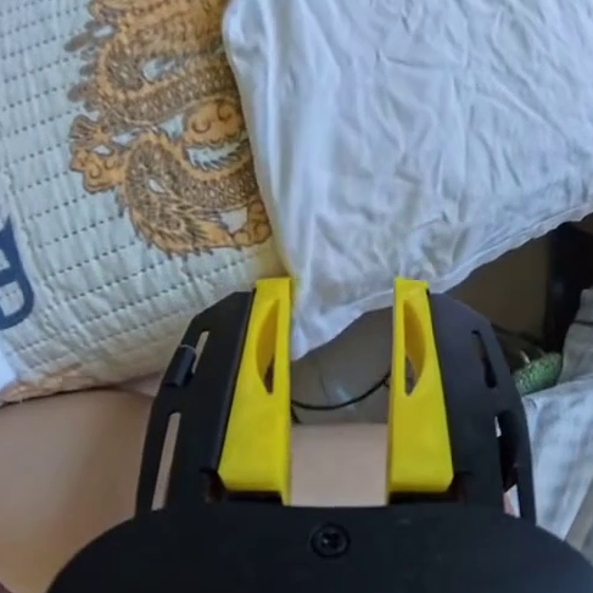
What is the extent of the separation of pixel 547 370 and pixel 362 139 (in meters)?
0.356

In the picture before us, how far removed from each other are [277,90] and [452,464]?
177 mm

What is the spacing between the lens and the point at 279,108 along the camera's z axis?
16.3cm

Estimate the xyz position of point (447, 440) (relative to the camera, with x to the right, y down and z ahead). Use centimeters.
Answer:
(3.2, 3.2, 6.6)

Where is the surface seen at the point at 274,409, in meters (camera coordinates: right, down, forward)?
(-0.005, 0.026, 0.078)

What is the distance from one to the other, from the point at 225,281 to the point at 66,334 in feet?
0.311

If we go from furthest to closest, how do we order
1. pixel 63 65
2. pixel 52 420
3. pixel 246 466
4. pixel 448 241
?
1. pixel 448 241
2. pixel 52 420
3. pixel 63 65
4. pixel 246 466

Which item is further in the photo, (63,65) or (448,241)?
(448,241)

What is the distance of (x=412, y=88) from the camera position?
17.5 cm

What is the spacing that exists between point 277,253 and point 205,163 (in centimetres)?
6.3

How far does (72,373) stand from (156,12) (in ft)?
0.668

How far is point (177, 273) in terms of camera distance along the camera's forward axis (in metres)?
0.177

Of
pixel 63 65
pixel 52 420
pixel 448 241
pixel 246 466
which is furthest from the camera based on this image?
pixel 448 241

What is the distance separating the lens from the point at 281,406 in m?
0.079

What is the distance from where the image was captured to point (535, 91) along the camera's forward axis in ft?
0.639

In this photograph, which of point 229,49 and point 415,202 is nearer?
point 229,49

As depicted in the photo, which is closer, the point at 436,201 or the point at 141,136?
the point at 141,136

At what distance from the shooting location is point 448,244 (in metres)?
0.226

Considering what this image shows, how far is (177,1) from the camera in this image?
136 mm

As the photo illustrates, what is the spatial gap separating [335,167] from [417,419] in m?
0.146

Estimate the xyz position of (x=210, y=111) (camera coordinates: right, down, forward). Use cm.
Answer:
(-4.7, -9.4, 15.9)

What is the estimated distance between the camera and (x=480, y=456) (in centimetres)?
6.2

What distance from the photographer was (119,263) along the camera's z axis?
165 mm
